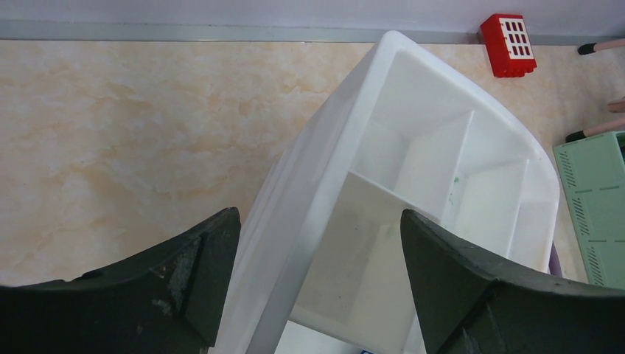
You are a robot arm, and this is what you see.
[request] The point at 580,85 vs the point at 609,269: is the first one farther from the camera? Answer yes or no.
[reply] yes
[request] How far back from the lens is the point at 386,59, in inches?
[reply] 6.0in
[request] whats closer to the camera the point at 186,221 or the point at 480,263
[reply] the point at 480,263
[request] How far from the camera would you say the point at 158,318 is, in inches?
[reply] 3.0in
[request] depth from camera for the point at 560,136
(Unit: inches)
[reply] 22.2in
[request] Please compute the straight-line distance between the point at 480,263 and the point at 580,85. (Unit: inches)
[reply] 28.8in
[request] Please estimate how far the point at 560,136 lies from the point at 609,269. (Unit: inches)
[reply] 9.0in
